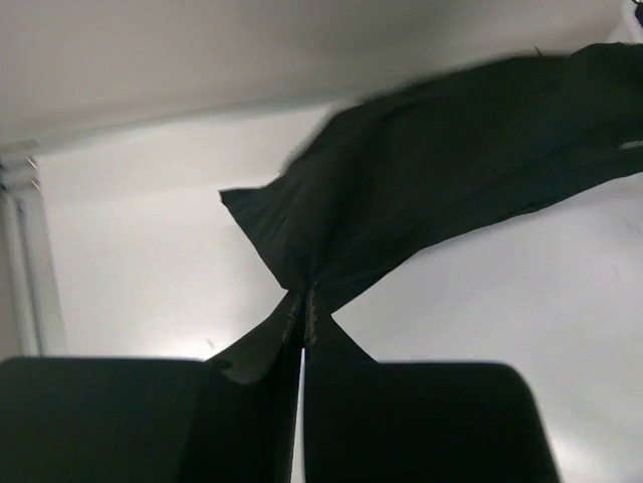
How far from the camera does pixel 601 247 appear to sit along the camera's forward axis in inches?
23.28

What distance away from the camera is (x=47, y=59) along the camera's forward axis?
0.37m

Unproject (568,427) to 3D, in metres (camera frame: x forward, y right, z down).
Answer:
(0.516, 0.326, 0.240)

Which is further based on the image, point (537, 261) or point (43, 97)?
point (537, 261)

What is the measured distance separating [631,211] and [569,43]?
0.30 metres

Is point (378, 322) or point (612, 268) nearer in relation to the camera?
point (378, 322)

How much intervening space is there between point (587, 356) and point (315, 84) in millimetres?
536

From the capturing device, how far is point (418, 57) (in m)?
0.57

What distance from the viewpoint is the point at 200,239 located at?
493mm

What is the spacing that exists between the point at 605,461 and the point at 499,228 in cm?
33.2

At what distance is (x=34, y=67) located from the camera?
1.235 ft

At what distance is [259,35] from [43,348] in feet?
1.38

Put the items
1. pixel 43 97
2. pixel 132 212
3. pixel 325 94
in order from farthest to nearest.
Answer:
pixel 325 94 → pixel 132 212 → pixel 43 97

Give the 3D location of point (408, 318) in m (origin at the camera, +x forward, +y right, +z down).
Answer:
(0.515, 0.113, 0.095)

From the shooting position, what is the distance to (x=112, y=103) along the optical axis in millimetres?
458

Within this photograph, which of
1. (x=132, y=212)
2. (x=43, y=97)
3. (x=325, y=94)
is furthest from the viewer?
(x=325, y=94)

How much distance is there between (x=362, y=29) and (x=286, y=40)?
95mm

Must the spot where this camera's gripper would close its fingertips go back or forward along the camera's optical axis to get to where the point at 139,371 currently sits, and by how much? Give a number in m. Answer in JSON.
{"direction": "back", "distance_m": 0.116}

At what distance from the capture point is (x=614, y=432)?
0.53m

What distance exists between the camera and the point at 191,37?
1.311 feet

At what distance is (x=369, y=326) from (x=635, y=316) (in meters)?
0.41

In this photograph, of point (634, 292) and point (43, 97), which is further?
point (634, 292)

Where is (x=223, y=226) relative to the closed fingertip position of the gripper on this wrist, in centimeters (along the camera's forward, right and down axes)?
(35.2, -11.8, -4.0)

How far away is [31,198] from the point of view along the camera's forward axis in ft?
1.53

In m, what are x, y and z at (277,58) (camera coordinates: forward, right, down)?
(0.474, -0.053, -0.225)

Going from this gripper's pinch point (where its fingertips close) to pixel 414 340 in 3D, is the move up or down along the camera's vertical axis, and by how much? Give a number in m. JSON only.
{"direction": "down", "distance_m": 0.106}

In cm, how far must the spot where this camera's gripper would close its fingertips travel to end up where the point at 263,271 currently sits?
35.5
